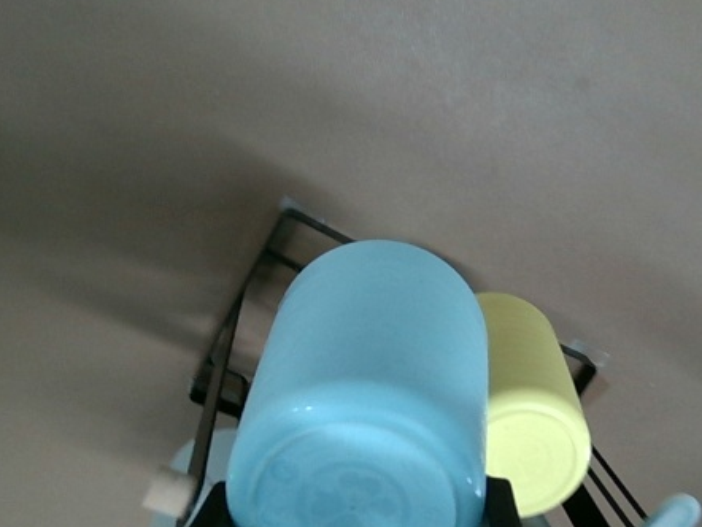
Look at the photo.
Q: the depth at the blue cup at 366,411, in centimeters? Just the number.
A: 12.7
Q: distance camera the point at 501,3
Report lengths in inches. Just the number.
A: 12.8
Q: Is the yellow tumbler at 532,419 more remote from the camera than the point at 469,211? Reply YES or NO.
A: NO
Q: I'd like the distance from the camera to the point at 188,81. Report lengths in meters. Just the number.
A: 0.327
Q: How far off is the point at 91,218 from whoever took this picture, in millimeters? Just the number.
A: 347
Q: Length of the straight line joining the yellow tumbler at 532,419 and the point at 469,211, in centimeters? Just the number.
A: 15.8
